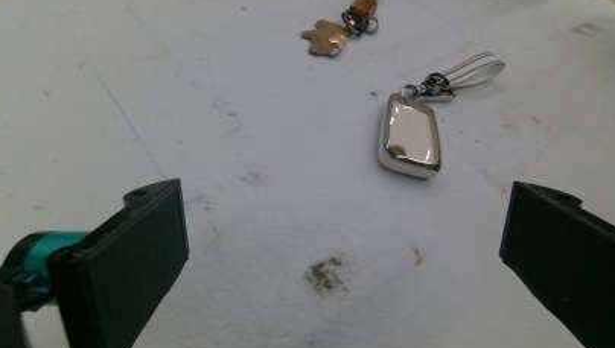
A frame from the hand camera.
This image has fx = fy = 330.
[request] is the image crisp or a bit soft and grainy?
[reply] It's a bit soft and grainy, though the main objects are still easy to make out.
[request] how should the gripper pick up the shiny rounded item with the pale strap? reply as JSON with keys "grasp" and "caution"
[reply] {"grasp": "close the jaws on the two long side edges of the body", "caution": "squeeze gently, the glossy surface could slip or scratch"}
[request] Tell me which of the point at (293,236) and the point at (460,29) is more distant from the lens.
[reply] the point at (460,29)
[request] Tell me which of the copper charm at (326,37) and the silver-and-white car key fob at (408,136) sits nearer to the lens.
[reply] the silver-and-white car key fob
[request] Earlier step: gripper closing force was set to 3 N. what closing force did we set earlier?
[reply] The closing force was set to 3 N.
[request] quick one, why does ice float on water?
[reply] Ice is less dense than liquid water because its molecules freeze into a more open structure.
[request] Could you estimate how far the point at (369,190) is from the camera?
[reply] ~0.211 m
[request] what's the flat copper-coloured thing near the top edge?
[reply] It looks like a small metal charm on a keyring.
